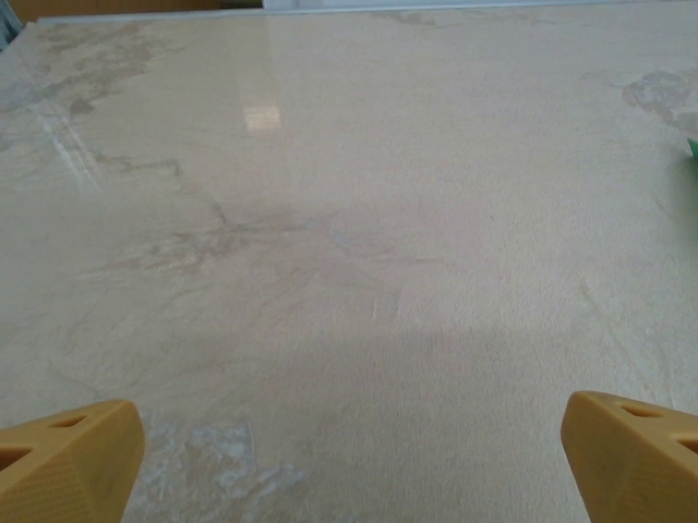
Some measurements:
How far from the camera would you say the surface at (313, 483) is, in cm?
Close to 14.0 centimetres.

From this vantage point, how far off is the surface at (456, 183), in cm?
Approximately 22.7 centimetres.

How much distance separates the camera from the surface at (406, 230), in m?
0.208 metres from the camera.

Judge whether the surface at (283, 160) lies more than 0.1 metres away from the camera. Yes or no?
yes

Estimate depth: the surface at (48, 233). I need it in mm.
The surface at (48, 233) sits about 212 millimetres away.

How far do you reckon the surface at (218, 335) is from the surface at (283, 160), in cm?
They're about 11.1 centimetres apart.

